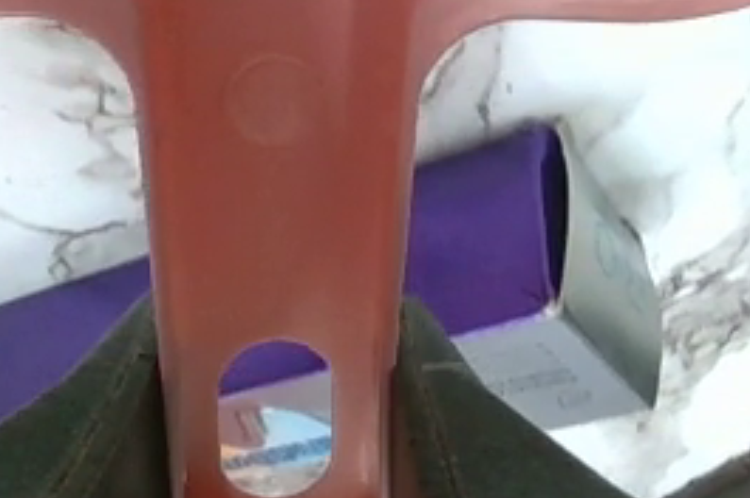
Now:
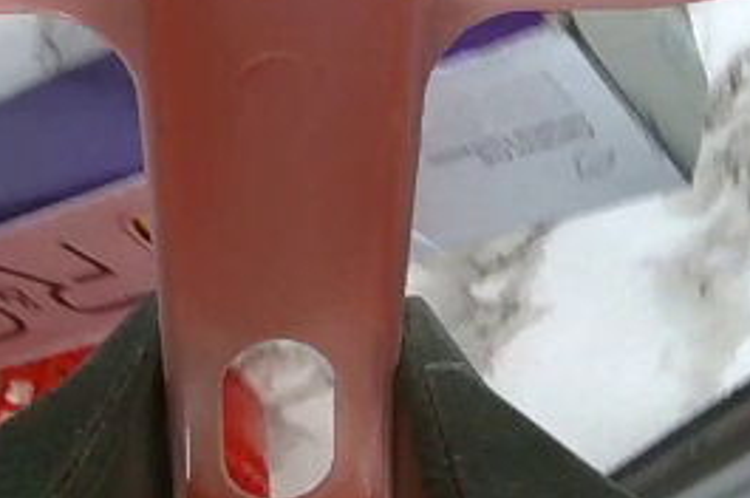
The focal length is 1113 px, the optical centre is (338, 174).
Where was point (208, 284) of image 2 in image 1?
moved
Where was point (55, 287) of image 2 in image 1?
hidden
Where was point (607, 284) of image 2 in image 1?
hidden
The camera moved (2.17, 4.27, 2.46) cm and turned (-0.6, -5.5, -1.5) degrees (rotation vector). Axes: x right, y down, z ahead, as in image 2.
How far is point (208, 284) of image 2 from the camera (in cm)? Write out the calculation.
Match in image 1: it moved, so can't triangulate
Estimated depth ≈ 11.1 cm
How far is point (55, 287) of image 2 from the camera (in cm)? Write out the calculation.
Match in image 1: hidden, so can't triangulate
Estimated depth ≈ 23.4 cm
